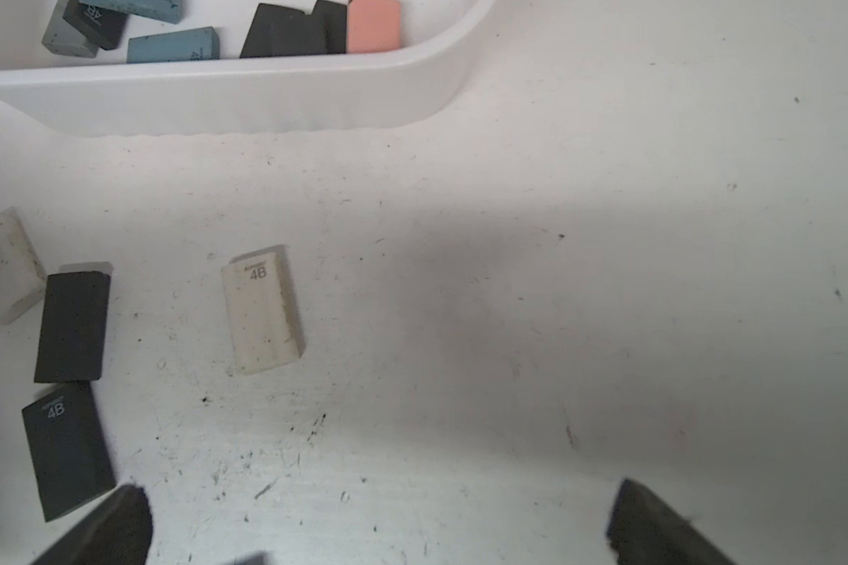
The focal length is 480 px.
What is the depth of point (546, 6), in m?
0.240
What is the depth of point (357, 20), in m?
0.224
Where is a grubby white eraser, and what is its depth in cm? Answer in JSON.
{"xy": [264, 332], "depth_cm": 19.8}
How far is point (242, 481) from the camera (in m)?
0.193
